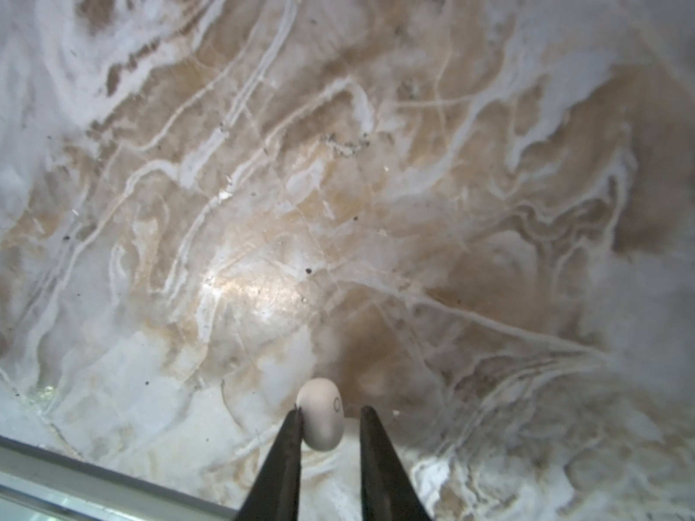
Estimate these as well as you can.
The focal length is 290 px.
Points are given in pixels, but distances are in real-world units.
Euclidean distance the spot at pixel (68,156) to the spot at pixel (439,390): 150 millimeters
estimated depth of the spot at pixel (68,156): 98 millimeters
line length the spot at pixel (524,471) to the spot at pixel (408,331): 61 millimeters
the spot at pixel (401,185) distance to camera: 86 millimeters
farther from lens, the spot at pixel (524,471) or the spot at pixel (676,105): The spot at pixel (524,471)
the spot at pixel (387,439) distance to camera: 80 millimeters
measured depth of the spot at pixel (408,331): 97 millimeters
